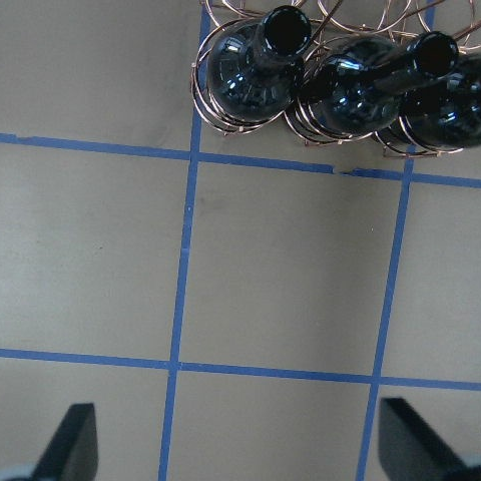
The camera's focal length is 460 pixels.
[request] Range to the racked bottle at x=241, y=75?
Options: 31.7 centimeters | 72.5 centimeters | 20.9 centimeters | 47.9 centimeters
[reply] 31.7 centimeters
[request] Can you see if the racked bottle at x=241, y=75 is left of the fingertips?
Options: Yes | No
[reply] No
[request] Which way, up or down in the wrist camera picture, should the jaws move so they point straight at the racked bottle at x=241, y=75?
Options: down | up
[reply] up
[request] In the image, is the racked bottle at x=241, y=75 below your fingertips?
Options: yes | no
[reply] no
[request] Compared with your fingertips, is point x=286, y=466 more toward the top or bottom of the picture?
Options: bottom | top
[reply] bottom
